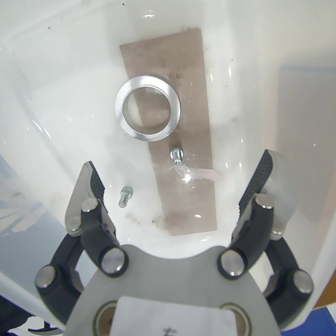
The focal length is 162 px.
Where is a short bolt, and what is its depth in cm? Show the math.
Position in the image: (125, 195)
Endpoints: (119, 206), (130, 186)
Apparent size = sqrt((130 - 119)^2 + (206 - 186)^2) = 23 px
Physical size ≈ 2.4 cm
Depth = focal length * physical size / apparent size = 162 * 2.4 / 23 = 16.9 cm
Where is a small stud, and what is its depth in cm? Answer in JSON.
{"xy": [177, 154], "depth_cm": 15.0}
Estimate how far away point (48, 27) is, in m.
0.105
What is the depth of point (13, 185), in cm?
16.2
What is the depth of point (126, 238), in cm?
21.3
